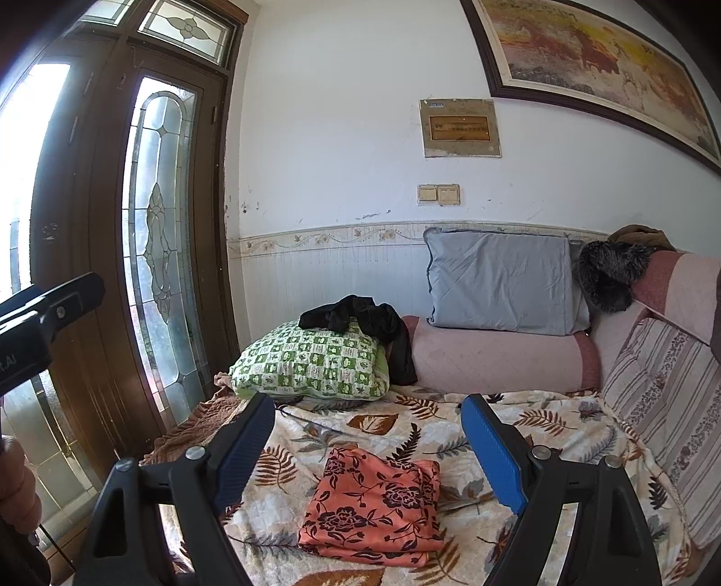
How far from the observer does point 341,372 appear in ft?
2.605

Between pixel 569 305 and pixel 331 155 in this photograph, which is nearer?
pixel 569 305

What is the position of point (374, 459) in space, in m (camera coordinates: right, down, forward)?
(0.030, 0.360, 0.523)

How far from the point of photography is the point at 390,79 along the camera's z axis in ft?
3.304

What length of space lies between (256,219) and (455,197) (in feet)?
3.160

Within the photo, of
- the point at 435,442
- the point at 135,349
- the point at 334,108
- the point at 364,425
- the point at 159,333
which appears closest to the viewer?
the point at 435,442

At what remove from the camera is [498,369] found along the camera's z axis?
2.620 feet

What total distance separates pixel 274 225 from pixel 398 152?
68.2cm

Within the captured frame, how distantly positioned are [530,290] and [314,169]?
1051 millimetres

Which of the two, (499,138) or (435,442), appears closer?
(435,442)

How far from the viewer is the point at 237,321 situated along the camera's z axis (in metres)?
1.388

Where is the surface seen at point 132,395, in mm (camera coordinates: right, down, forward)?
(-882, 364, 737)

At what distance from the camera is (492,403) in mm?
746

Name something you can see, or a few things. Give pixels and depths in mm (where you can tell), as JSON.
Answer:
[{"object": "striped cushion", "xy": [668, 406]}, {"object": "pink bolster", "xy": [501, 363], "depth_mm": 805}, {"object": "wooden glass-panelled door", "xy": [153, 253]}, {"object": "grey pillow", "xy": [503, 282], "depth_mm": 905}, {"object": "leaf-print blanket", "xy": [559, 433], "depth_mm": 541}, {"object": "green checked pillow", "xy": [316, 361], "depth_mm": 810}]

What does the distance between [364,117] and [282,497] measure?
1.385m

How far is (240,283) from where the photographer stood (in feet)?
4.593

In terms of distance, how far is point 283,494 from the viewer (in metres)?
0.444

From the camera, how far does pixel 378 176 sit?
3.660ft
